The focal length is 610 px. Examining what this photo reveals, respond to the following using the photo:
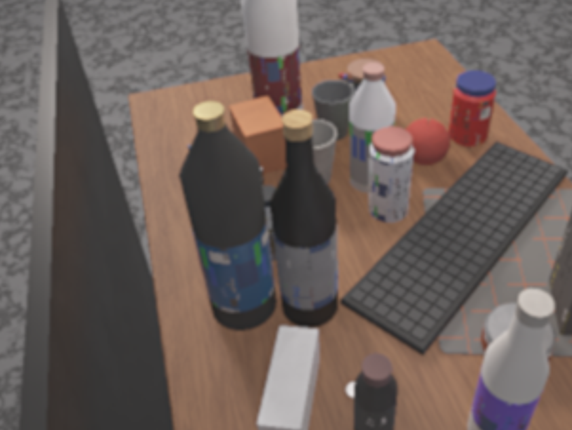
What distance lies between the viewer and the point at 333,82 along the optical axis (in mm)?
1067

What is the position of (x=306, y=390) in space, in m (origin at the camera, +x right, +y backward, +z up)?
(0.023, -0.669, -0.189)

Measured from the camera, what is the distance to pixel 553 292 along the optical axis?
2.591 ft

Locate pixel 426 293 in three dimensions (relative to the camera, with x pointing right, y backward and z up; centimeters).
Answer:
(18.5, -80.1, -10.3)

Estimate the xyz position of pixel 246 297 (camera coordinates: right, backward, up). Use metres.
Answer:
(-0.048, -0.760, -0.100)

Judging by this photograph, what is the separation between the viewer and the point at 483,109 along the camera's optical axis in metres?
0.98

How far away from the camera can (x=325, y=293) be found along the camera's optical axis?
29.92 inches

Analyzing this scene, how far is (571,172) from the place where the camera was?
2.18 m

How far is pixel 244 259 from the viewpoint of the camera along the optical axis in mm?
715

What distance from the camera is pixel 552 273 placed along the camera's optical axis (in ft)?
2.64

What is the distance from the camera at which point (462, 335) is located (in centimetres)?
76.8

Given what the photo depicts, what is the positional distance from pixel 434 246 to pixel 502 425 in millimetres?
302

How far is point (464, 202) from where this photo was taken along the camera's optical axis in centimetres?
92.0

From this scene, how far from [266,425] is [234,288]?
0.552ft
